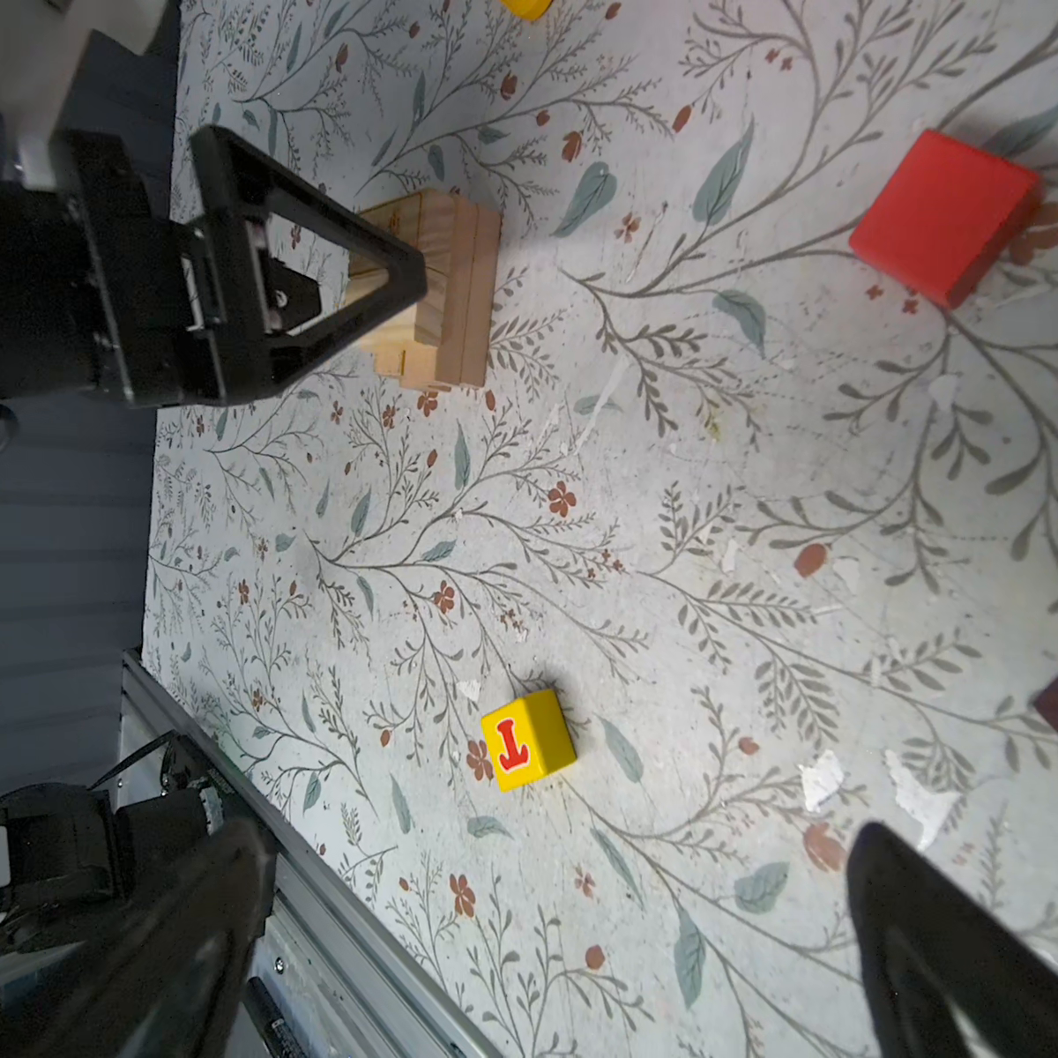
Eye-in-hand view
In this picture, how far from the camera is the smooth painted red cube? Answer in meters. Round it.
That's 0.14m.
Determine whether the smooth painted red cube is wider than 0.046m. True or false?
False.
